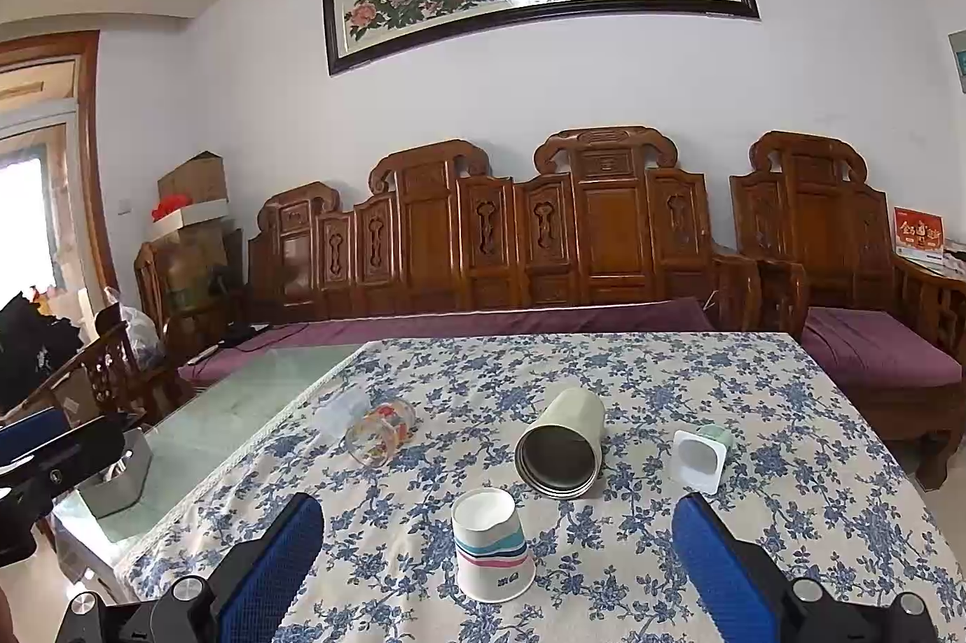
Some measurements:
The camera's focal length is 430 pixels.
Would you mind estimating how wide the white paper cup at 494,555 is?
approx. 5.8 cm
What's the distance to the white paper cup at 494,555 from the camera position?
approx. 32.3 cm
